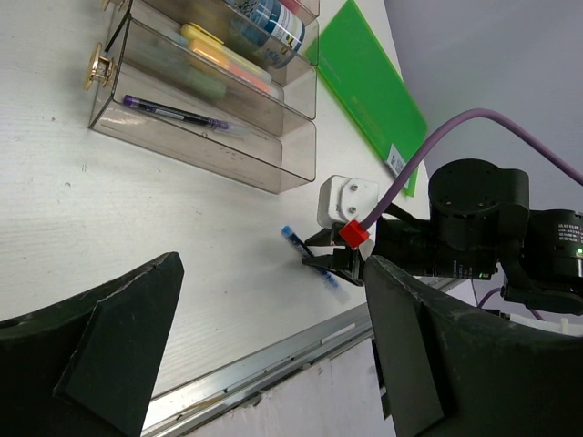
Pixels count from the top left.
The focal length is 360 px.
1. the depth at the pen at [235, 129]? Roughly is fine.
42 centimetres
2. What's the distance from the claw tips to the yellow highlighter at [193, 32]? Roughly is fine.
33 centimetres
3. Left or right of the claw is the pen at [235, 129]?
left
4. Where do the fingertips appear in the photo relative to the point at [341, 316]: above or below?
above
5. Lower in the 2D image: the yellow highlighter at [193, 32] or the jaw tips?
the jaw tips
